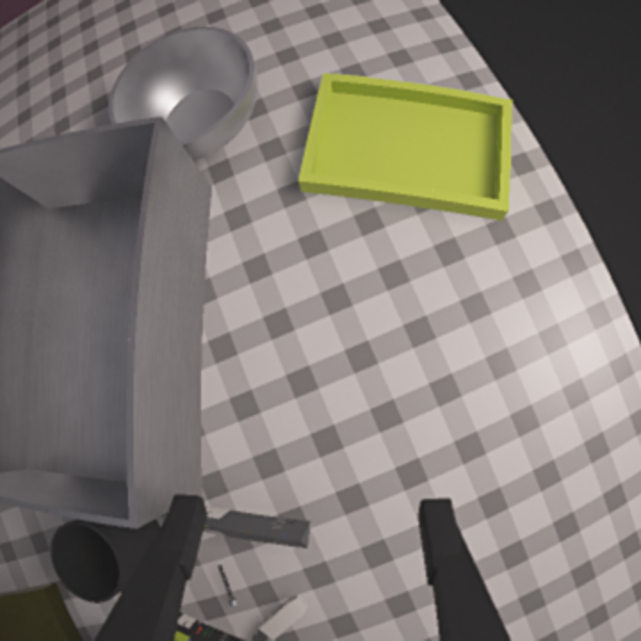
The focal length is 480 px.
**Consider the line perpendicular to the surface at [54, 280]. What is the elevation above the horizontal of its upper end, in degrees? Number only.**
90

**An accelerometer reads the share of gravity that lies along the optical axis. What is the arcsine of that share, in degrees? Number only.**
79

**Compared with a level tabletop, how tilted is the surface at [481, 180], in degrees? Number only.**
0

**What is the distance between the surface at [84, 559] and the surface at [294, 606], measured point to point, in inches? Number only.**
6.1

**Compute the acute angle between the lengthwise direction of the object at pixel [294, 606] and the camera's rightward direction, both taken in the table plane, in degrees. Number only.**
46

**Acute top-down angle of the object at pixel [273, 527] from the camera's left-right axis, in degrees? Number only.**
6

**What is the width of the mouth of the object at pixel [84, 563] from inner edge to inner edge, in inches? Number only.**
2.1

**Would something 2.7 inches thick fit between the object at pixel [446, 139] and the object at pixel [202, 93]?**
no

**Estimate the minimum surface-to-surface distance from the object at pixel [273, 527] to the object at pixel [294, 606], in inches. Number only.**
1.5

